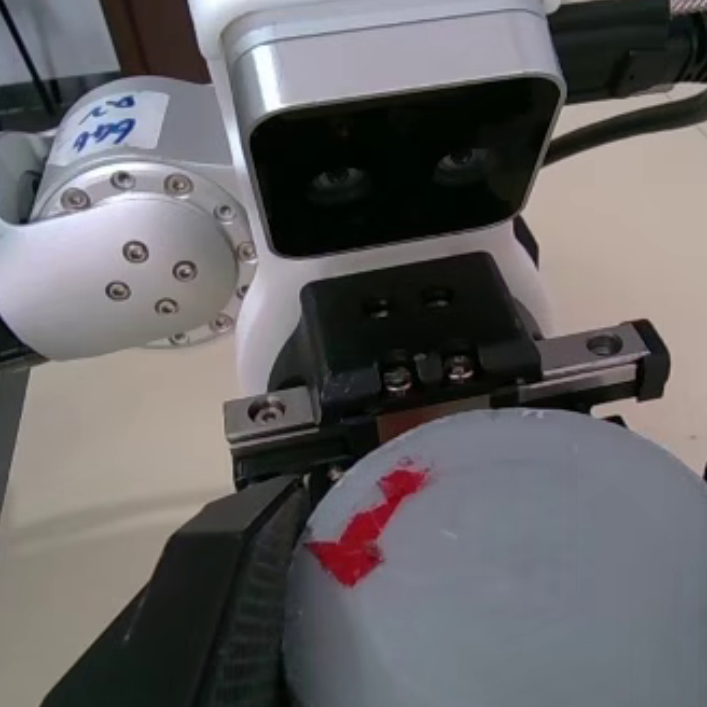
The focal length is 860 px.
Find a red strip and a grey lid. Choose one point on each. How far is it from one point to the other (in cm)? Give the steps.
Red strip: at (350, 559), depth ≈ 8.4 cm
Grey lid: at (539, 667), depth ≈ 7.6 cm
Difference across the image ≈ 2.0 cm
Depth difference = 8.4 − 7.6 = 0.8 cm
Distance = √(difference across the image² + depth difference²) = √(2.0² + 0.8²) = 2.2 cm
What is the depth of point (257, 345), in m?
0.163
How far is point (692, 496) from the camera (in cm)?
8.9
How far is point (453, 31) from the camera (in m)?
0.103
